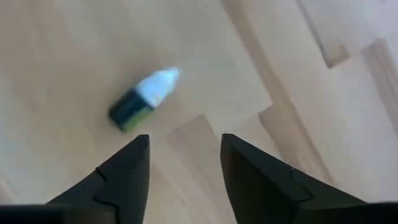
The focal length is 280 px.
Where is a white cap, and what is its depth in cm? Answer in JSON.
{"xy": [158, 85], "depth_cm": 16.7}
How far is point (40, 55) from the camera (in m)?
0.17
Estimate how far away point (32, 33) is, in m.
0.16
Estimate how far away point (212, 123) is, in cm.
18.3
